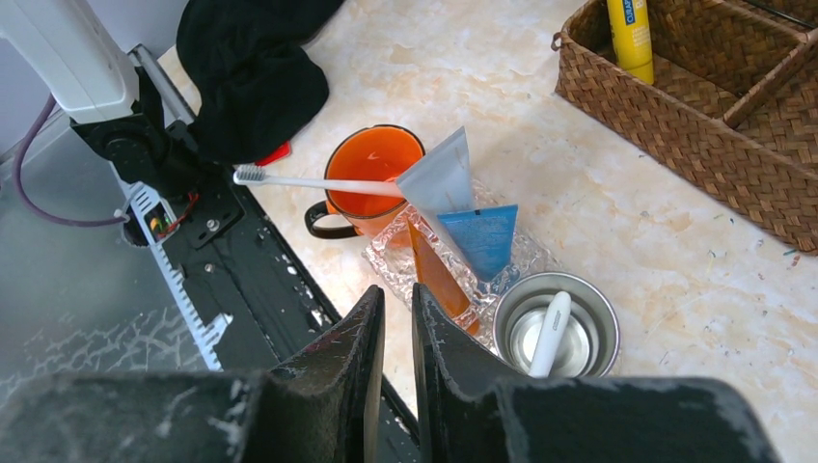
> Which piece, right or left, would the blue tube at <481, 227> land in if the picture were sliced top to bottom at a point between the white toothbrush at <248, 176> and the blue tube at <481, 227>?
right
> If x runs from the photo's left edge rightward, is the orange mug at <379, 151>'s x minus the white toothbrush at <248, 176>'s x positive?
yes
